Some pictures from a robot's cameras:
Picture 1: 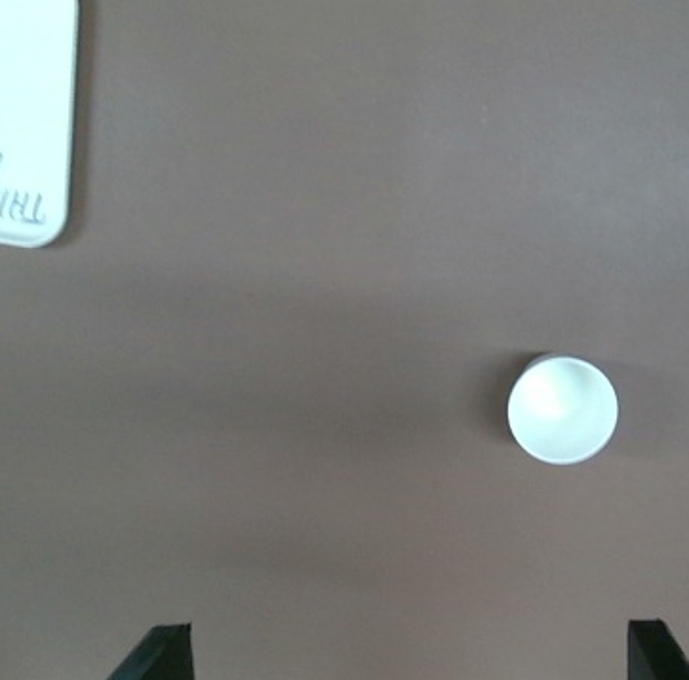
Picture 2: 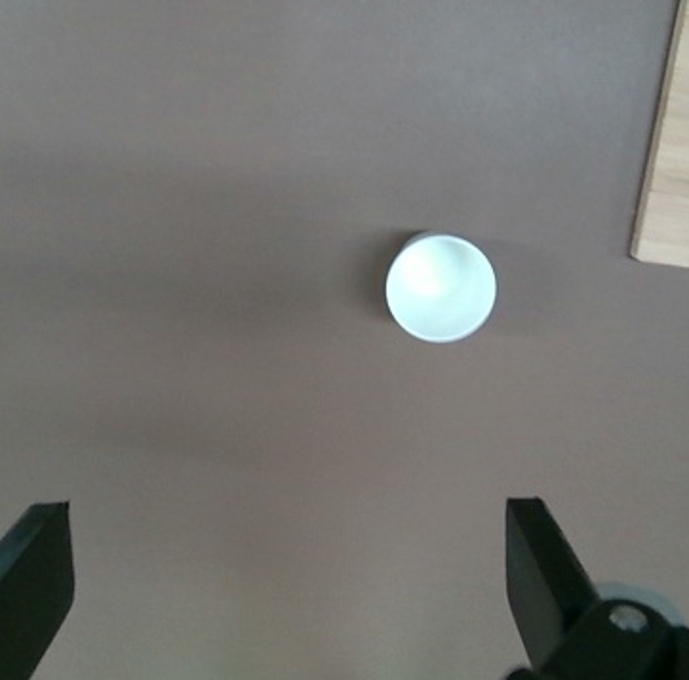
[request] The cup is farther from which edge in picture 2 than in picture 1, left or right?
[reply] Right.
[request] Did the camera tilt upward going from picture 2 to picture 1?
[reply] Yes.
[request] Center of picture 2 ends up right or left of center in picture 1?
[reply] Right.
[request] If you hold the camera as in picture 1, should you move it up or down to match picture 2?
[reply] Down.
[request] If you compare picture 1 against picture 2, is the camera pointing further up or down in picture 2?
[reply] Down.
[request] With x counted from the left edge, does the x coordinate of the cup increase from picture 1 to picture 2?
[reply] No.
